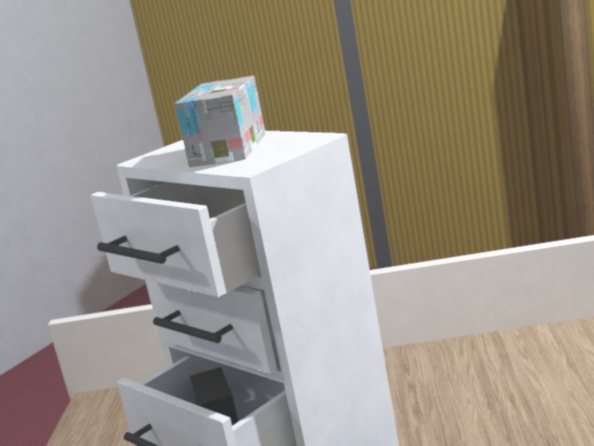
Prompt: What's the range from the camera to the box near 221,121? No need to be exact. Reply in plain English.
Response: Looks like 1027 millimetres.

Prompt: What's the distance to the spot at 461,145 from the camera position? No need to be exact. Reply in plain English.
Response: Estimated at 3741 millimetres.

Prompt: Tell me the distance from the viewpoint to the spot at 373,431. No need to be exact. Reply in plain English.
Response: I'd say 1160 millimetres.

Prompt: Estimate depth: the spot at 306,334. No need to be exact. Reply in plain English.
Response: It's about 1048 millimetres away.

Prompt: From the camera, how far is the spot at 15,358? No need to be exact. Reply in plain English.
Response: 3894 millimetres or so.

